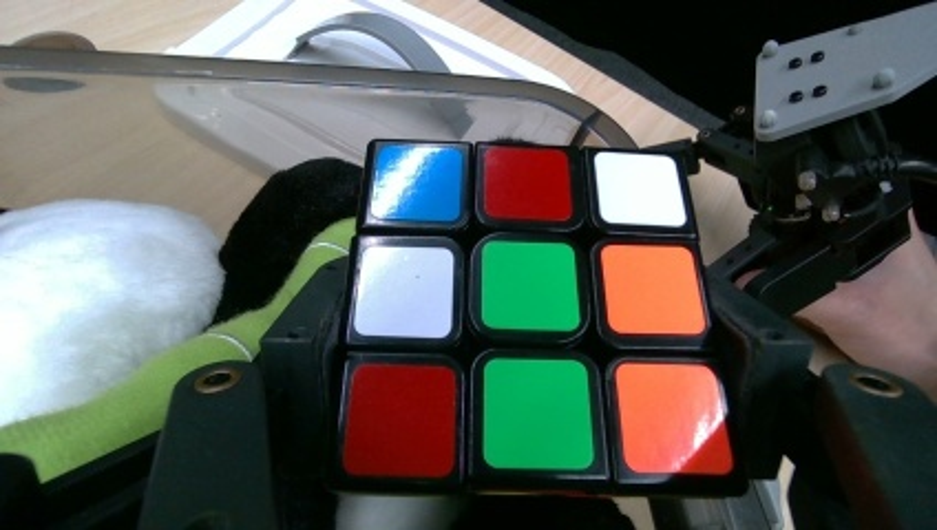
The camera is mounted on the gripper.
Q: Could a parallel gripper set to 4.4 cm close around the scrambled puzzle cube?
A: no
Q: How much distance separates the camera from the scrambled puzzle cube?
A: around 8.1 cm
